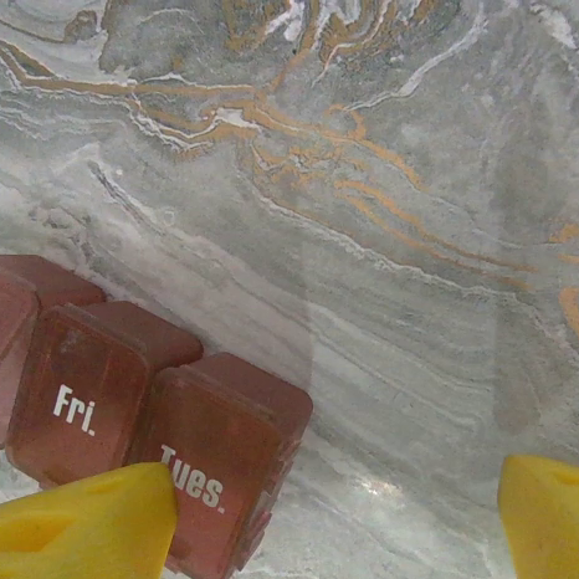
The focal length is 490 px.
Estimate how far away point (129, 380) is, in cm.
9.3
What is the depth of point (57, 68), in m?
0.12
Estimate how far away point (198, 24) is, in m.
0.11
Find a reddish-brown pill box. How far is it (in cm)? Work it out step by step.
Location: (223, 421)
Opposite edges: (169, 558), (247, 363)
Span in pixels = sqrt((247 - 169)^2 + (558 - 363)^2) = 210 px
Physical span ≈ 4.2 cm
Depth = focal length * physical span / span in pixels = 490 * 4.2 / 210 = 9.8 cm
